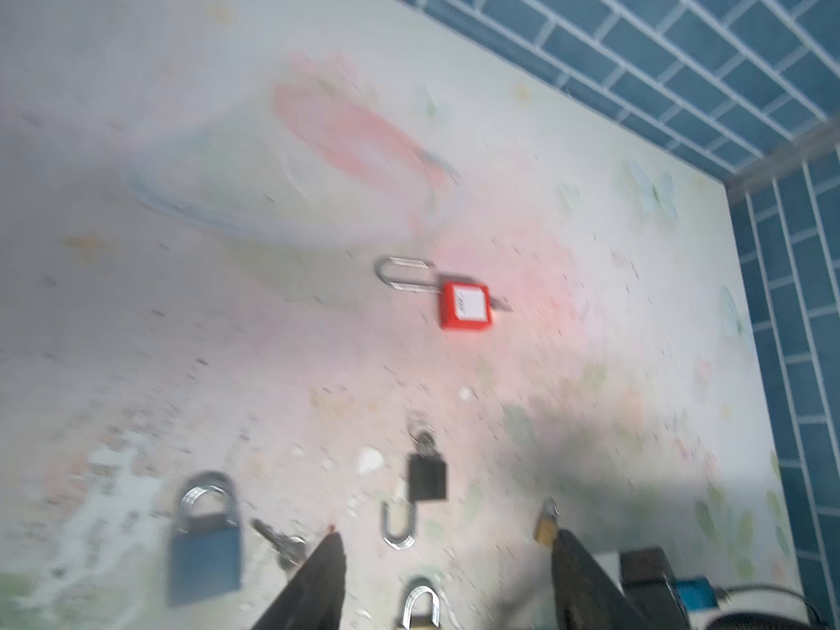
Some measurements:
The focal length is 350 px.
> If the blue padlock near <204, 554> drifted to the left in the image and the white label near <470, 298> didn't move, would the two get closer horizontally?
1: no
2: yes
1: no
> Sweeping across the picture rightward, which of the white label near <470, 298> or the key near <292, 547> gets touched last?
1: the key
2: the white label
2: the white label
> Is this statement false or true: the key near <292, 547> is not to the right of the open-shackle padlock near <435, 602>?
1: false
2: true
2: true
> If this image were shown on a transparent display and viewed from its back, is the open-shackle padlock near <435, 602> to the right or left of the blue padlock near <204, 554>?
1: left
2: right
1: left
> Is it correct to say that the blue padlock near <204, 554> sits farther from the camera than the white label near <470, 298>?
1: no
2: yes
1: no
